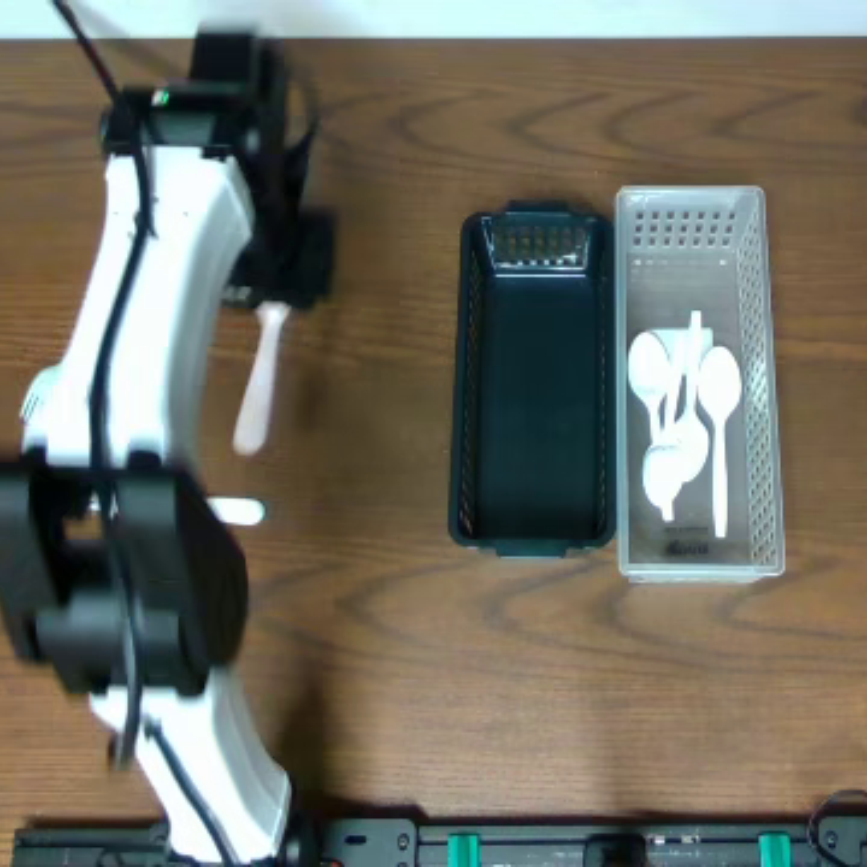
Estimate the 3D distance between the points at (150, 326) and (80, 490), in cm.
7.9
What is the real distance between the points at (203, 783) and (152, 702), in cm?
8.4
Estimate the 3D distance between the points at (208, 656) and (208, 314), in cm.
16.6
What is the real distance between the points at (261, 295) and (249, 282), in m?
0.013
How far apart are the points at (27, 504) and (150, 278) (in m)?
0.121
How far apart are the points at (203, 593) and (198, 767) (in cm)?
14.3
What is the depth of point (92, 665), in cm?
50.4
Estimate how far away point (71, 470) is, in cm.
46.8
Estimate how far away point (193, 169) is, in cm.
54.5
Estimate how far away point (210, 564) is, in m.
0.496
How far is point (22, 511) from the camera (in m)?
0.453
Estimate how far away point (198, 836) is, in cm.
63.3
